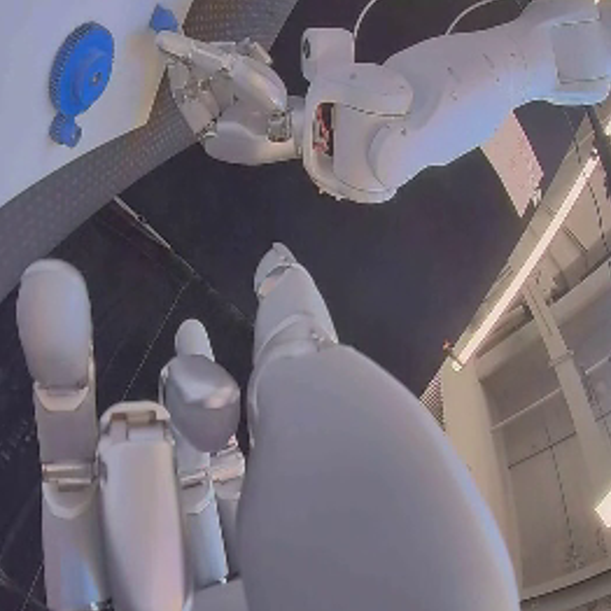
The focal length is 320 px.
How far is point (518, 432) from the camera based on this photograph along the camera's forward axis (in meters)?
2.605

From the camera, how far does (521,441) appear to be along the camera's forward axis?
2.544m

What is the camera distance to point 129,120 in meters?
0.316

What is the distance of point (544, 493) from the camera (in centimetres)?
211.0

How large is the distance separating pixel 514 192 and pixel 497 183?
83 millimetres

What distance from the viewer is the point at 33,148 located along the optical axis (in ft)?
0.615

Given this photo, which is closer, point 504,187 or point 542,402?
point 504,187

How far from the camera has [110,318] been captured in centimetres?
73.7

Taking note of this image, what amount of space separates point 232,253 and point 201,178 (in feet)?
0.719

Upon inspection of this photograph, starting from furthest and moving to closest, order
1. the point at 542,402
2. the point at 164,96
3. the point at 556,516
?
the point at 542,402 → the point at 556,516 → the point at 164,96

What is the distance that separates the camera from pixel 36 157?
0.195 meters

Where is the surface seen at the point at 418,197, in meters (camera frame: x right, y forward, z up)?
(0.409, 1.106, 0.326)

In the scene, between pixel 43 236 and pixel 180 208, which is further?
pixel 180 208

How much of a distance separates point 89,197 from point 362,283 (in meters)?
0.945

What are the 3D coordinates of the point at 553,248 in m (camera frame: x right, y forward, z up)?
(2.577, 2.751, 0.603)

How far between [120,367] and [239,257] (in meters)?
0.468

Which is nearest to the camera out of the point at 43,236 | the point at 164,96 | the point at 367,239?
the point at 43,236

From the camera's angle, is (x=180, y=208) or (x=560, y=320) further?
(x=560, y=320)

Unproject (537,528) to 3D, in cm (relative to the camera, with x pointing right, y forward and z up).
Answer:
(205.4, 198.7, -140.0)

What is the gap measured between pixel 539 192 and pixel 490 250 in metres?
0.325

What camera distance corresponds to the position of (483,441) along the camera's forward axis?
242.2cm

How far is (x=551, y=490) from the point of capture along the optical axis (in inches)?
81.50

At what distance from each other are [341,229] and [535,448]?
272.4 centimetres
